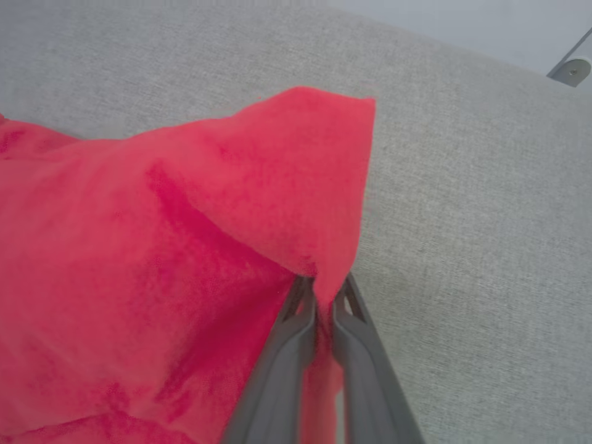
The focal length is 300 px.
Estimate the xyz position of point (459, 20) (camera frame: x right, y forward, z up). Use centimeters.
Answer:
(21.0, 37.1, 26.1)

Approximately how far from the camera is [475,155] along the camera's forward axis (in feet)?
0.69

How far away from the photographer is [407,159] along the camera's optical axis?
0.20 meters

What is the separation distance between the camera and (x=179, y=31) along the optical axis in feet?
0.78

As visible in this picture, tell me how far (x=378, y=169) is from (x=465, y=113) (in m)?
0.09

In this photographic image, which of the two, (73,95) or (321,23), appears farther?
(321,23)

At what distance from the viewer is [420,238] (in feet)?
0.61

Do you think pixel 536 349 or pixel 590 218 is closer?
pixel 536 349

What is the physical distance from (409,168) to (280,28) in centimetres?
15.6

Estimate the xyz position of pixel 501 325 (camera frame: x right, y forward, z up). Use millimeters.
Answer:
(123, 173, -63)

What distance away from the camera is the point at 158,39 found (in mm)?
232

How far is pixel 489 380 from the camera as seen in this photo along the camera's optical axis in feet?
0.54

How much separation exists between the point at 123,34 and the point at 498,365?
34.0cm

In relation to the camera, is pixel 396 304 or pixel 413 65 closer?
pixel 396 304

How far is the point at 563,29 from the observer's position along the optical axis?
334 mm

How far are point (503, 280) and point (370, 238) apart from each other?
0.292 ft

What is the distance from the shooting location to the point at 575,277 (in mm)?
186
